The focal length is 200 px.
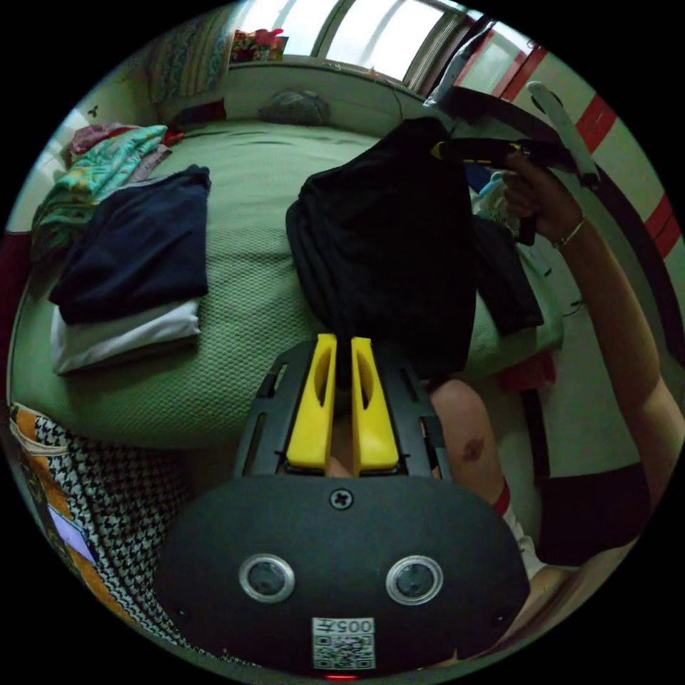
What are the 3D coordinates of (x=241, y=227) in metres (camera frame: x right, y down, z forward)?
(-0.225, -0.261, 0.356)

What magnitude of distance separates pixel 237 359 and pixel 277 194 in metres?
0.447

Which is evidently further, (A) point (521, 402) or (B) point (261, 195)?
(A) point (521, 402)

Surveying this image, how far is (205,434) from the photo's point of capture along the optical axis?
0.879 ft

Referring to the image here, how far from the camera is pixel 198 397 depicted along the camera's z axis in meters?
0.258

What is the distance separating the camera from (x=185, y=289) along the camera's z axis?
253 mm

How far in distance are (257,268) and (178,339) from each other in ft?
0.636

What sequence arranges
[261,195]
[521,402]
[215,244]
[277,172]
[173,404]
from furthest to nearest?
[521,402] → [277,172] → [261,195] → [215,244] → [173,404]

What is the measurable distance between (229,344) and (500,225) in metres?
0.960

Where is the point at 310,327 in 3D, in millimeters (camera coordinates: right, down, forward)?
(-60, -35, 346)

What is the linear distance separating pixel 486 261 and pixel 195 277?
2.307 ft

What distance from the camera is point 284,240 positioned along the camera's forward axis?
38.2 cm

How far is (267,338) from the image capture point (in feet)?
1.052

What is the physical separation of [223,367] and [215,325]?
0.075m

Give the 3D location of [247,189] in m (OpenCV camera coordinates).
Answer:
(-0.266, -0.431, 0.409)

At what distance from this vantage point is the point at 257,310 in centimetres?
32.4

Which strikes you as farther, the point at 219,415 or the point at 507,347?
the point at 507,347

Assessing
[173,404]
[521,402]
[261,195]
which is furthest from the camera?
[521,402]

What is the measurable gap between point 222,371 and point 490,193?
129.0 centimetres

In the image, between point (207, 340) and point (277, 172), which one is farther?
point (277, 172)

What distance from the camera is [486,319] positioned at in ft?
1.556

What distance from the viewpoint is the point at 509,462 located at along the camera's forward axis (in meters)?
1.050

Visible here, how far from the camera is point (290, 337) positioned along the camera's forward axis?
1.089 feet
